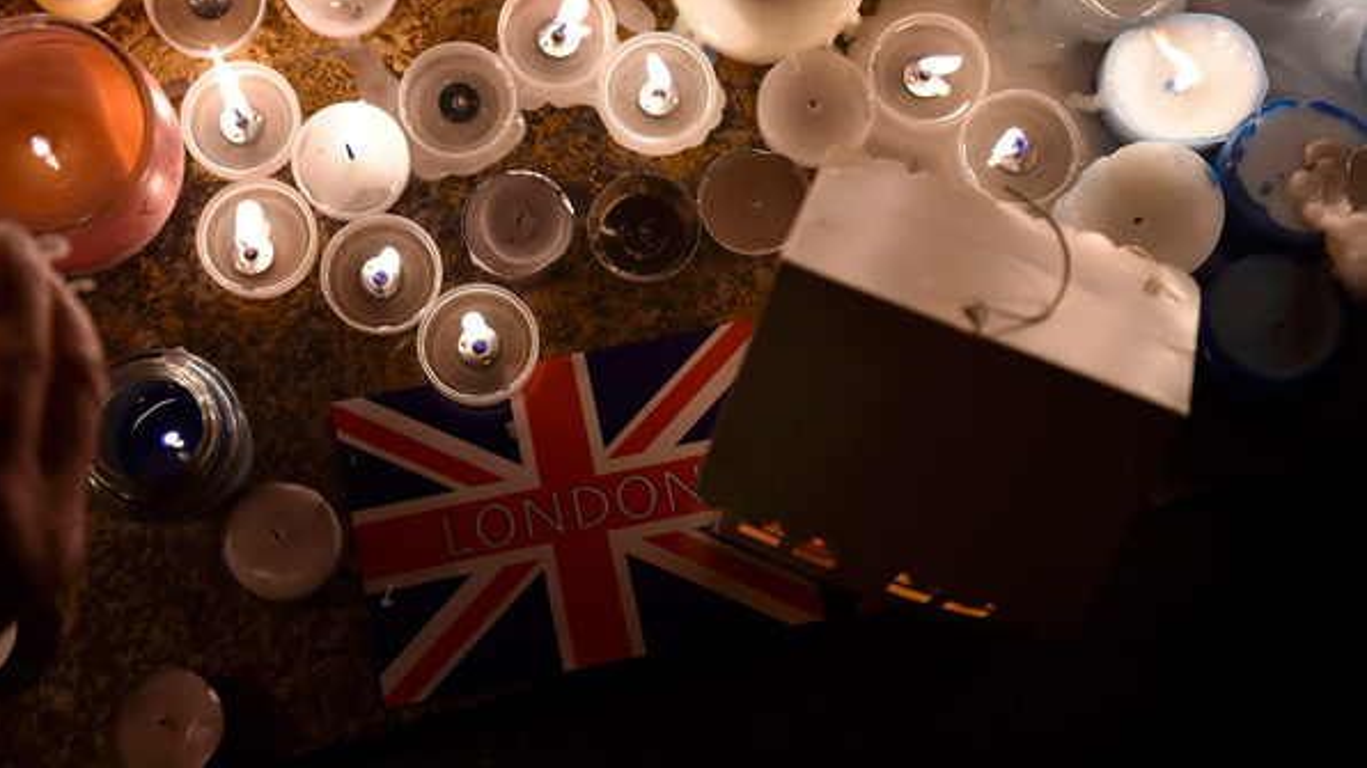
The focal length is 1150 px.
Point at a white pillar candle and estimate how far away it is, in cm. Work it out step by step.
Pixel: (1150, 202)
Endpoints: (1069, 189), (1223, 216)
Size in the image = √((1223 - 1069)² + (216 - 189)²) = 156 px
Actual size ≈ 5.0 cm
Distance = focal length · actual size / size in the image = 1150 · 5.0 / 156 = 36.9 cm
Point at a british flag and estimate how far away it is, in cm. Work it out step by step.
Pixel: (551, 521)
Endpoints: (363, 562), (693, 489)
Size in the image = √((693 - 363)² + (562 - 489)²) = 338 px
Actual size ≈ 11.0 cm
Distance = focal length · actual size / size in the image = 1150 · 11.0 / 338 = 37.4 cm
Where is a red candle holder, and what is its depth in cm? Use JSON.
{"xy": [51, 138], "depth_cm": 36.6}
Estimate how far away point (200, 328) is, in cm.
38.6
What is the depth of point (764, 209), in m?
0.39
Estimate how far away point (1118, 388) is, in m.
0.26
